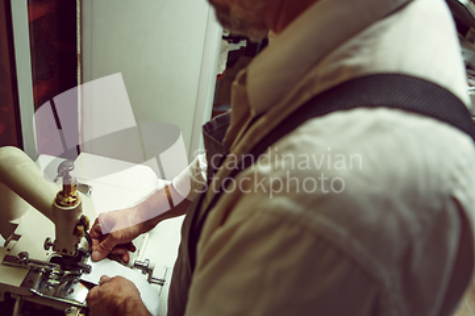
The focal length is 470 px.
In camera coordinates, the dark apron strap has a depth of 61.5 cm.
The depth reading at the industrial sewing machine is 96.7 cm.
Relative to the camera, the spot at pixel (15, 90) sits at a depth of 130.4 cm.
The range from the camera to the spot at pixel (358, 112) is 57.6 cm.
